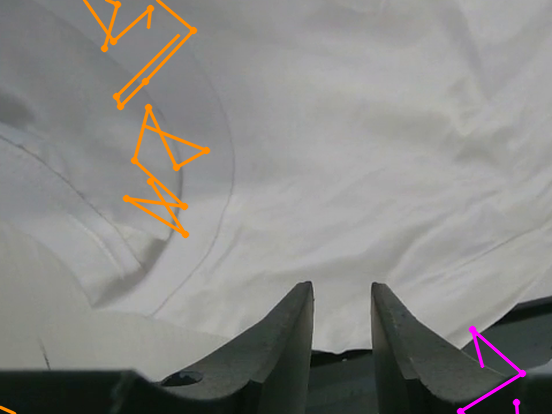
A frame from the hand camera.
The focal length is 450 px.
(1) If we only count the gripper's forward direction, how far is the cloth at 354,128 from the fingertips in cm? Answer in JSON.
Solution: {"value_cm": 6.6}
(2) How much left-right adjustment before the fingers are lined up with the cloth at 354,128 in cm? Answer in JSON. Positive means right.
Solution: {"right_cm": 0.6}
